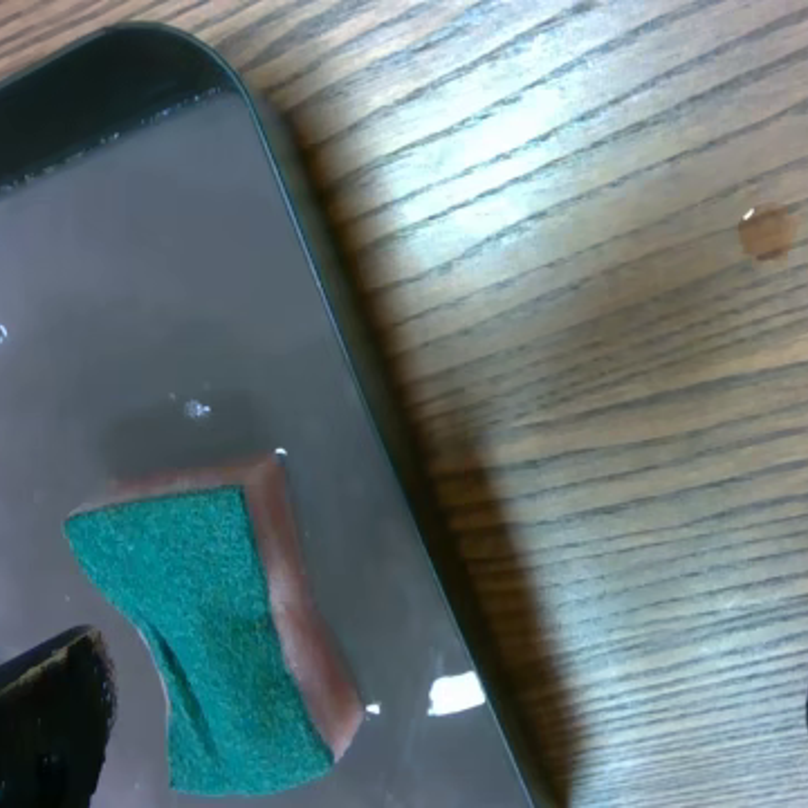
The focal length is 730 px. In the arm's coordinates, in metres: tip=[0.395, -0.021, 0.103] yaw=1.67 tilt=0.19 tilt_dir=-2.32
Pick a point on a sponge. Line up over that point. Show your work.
Sponge: at (187, 548)
Where the gripper would land: (511, 418)
Error right in the picture ≈ -0.083 m
Error up in the picture ≈ -0.032 m
Picture right, in the arm's axes = (cos(yaw), sin(yaw)) = (cos(1.67), sin(1.67)) = (-0.099, 0.995)
Picture up, in the arm's axes = (-sin(yaw), cos(yaw)) = (-0.995, -0.099)
Move = error right × picture right + error up × picture up = -0.083 × (-0.099, 0.995) + (-0.032) × (-0.995, -0.099) = (0.040, -0.079) m
Goal = tip + move = (0.395, -0.021) + (0.040, -0.079) = (0.435, -0.100) m
Distance to move = √(0.040² + (-0.079)²) = 0.089 m
Already lined up (within 0.02 m)? 0.089 ≥ 0.02, so no
